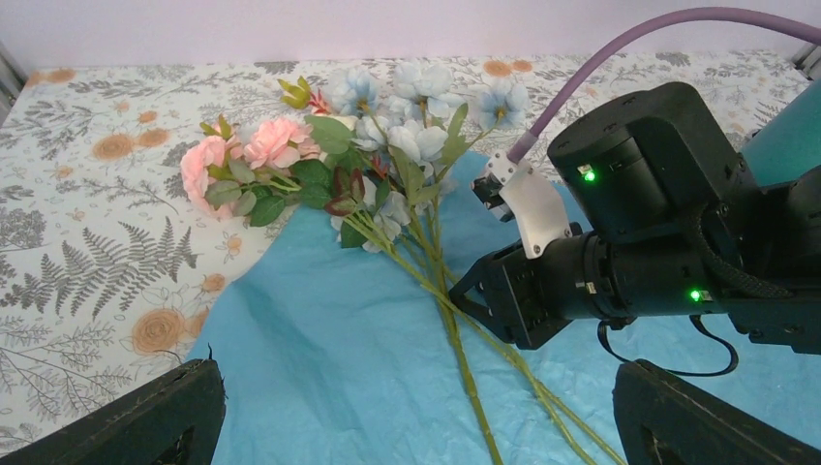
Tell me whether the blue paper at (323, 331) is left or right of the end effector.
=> Left.
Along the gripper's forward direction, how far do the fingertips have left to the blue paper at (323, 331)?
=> ~214 mm.
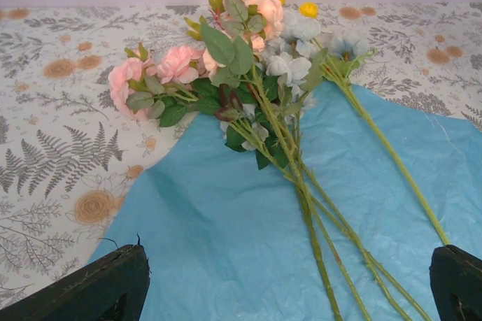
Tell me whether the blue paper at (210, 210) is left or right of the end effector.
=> Left.
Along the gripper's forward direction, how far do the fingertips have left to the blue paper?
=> ~211 mm.
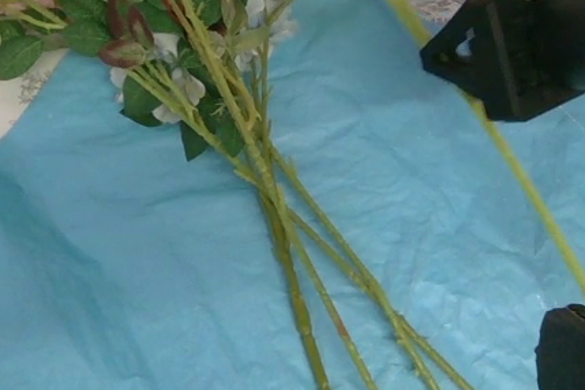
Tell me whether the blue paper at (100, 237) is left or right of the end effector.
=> Left.
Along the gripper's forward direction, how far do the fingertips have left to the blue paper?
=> ~212 mm.
